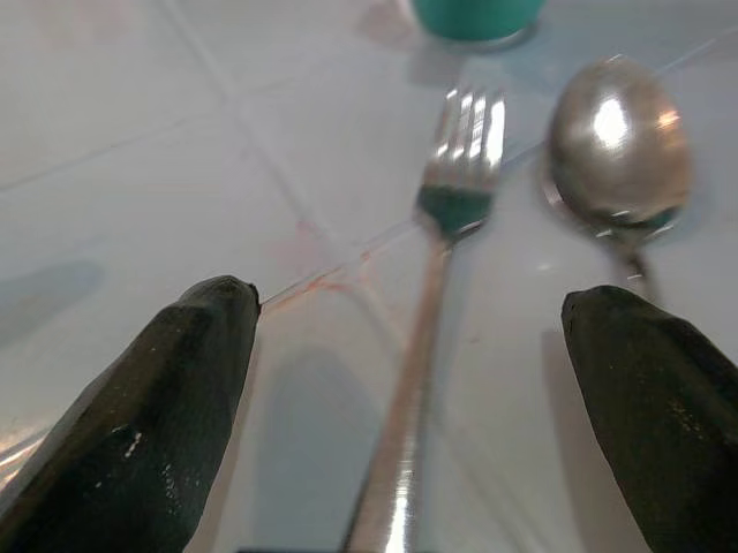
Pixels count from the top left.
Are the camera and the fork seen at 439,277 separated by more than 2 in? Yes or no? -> yes
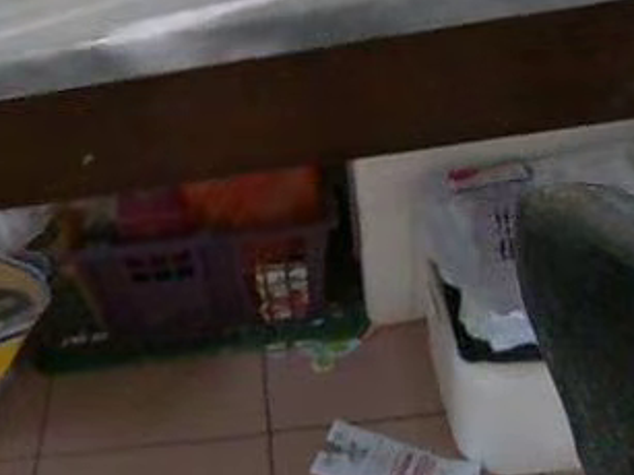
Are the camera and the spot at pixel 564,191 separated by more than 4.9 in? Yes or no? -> no
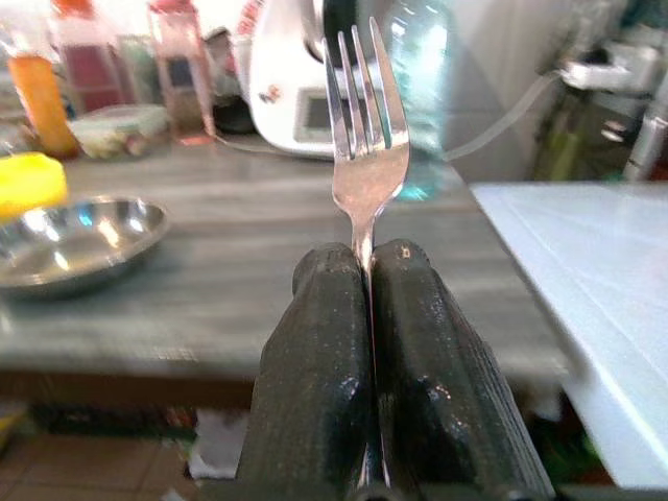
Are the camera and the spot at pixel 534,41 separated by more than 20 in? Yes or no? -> yes
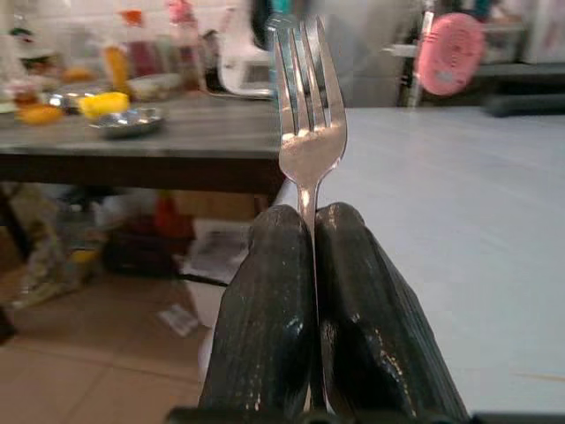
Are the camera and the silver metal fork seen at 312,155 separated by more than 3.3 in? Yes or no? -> yes
